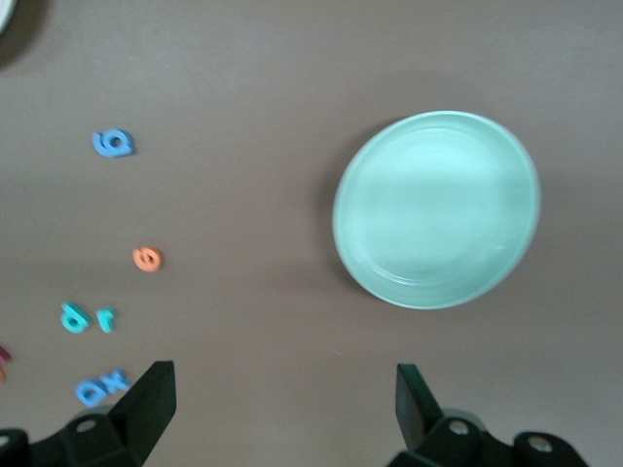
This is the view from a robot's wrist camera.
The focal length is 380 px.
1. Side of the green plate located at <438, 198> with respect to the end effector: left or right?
Right, that's it.
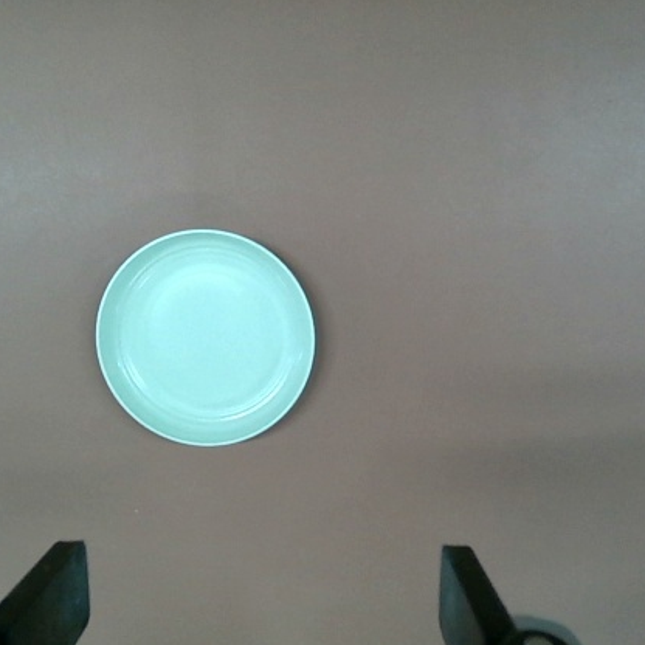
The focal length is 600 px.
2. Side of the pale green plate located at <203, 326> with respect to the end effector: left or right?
Left, that's it.
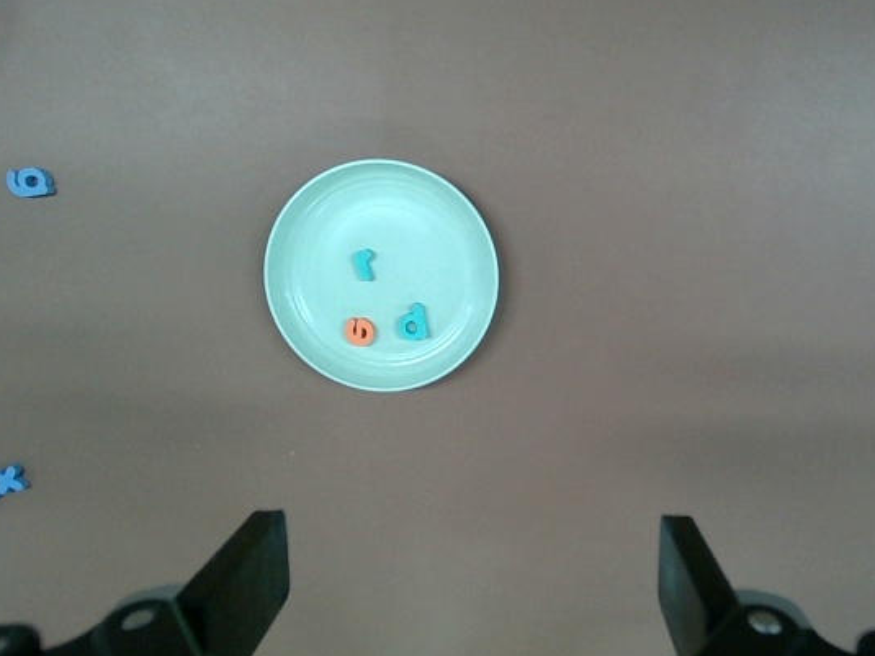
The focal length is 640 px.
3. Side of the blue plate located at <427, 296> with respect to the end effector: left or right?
Left, that's it.
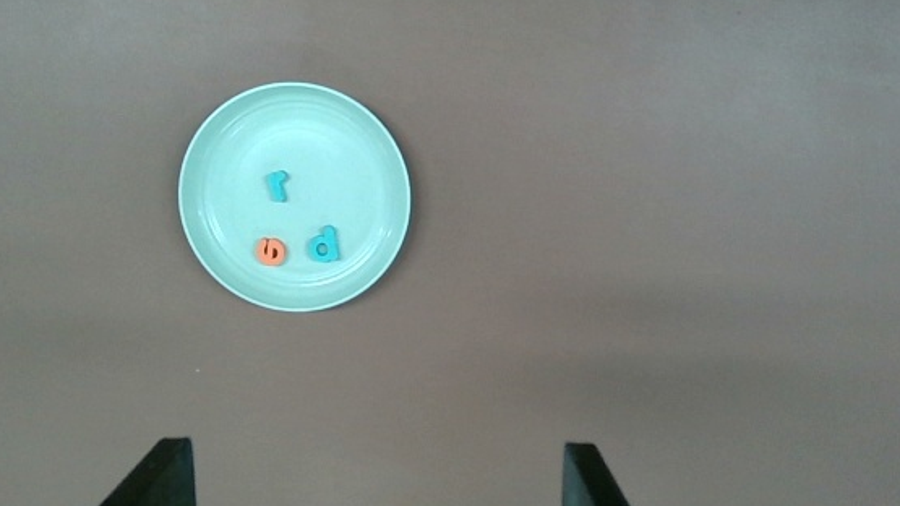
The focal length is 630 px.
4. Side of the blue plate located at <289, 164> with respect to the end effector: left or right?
Left, that's it.
